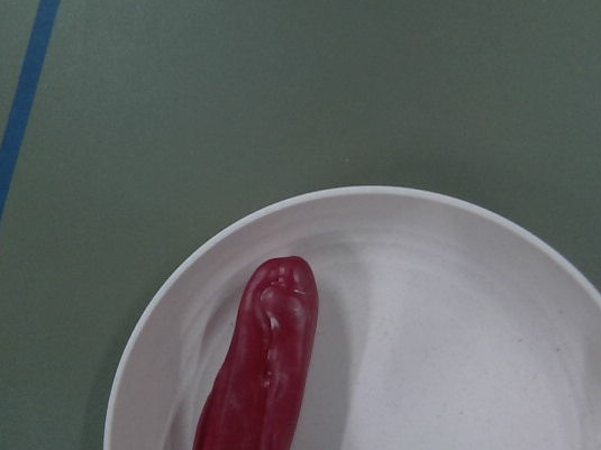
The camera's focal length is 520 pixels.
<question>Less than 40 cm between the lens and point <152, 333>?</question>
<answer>Yes</answer>
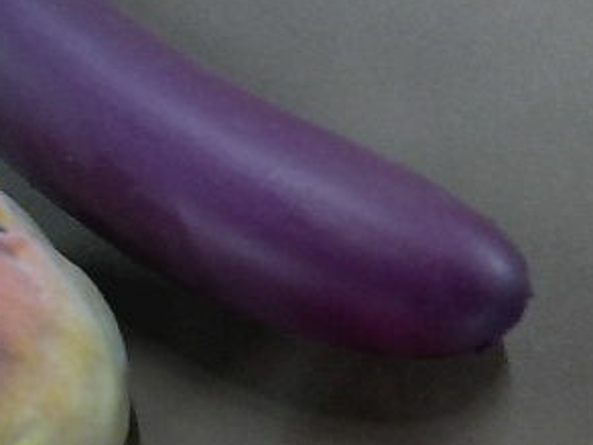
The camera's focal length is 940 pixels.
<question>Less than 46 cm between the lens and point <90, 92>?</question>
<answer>Yes</answer>
